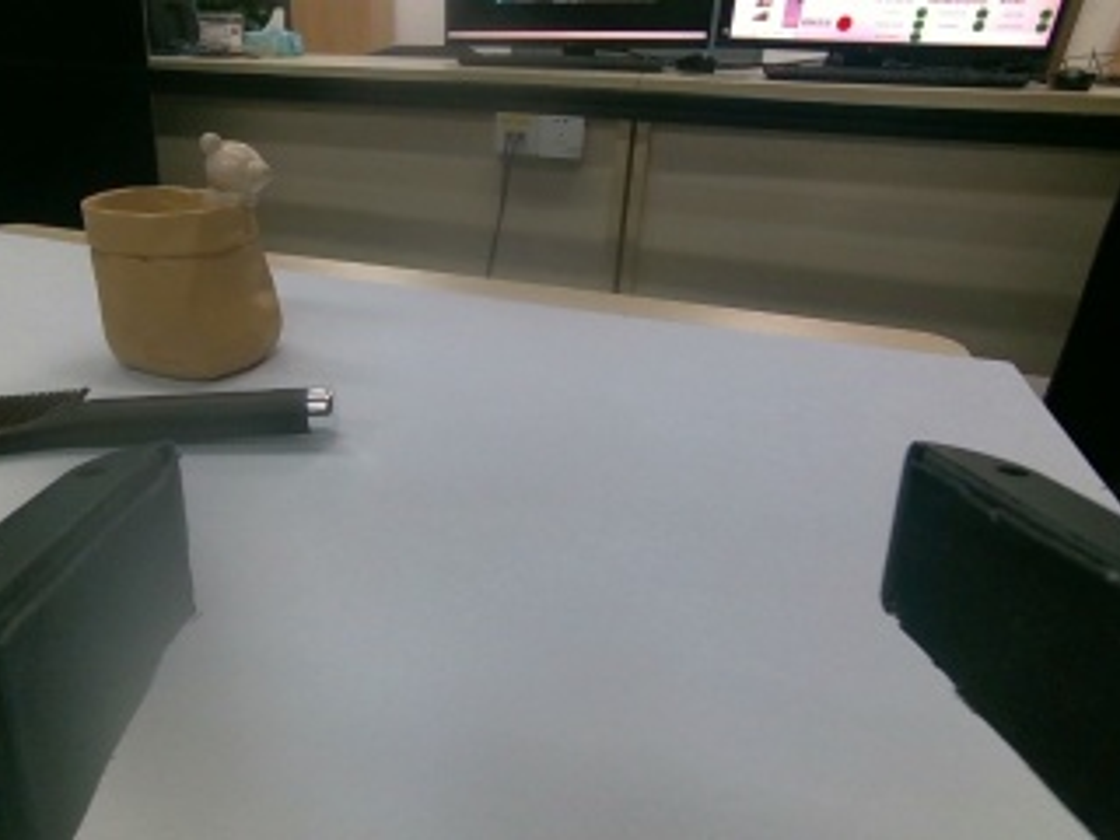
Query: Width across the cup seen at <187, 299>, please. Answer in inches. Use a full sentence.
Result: The span of the cup seen at <187, 299> from edge to edge is 2.9in.
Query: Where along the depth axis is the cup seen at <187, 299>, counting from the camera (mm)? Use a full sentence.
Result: Relative to the camera, the cup seen at <187, 299> sits at a depth of 338mm.
